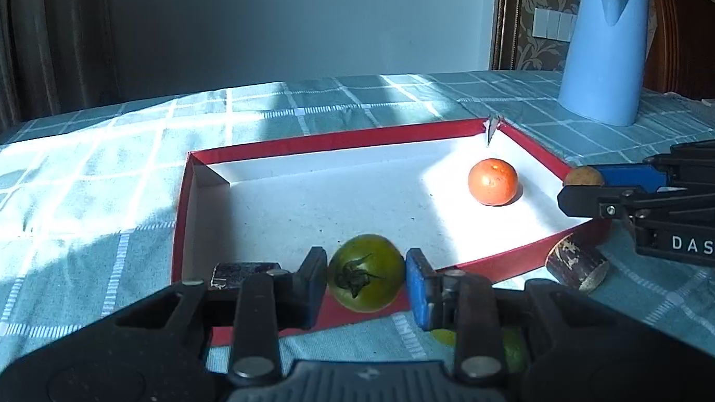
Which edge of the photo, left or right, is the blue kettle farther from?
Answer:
left
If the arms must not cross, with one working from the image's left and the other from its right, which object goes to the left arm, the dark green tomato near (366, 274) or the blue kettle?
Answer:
the dark green tomato
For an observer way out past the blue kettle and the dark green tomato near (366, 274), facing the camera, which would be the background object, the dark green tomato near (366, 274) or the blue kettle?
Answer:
the dark green tomato
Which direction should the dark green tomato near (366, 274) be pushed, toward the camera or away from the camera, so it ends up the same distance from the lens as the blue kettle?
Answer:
away from the camera
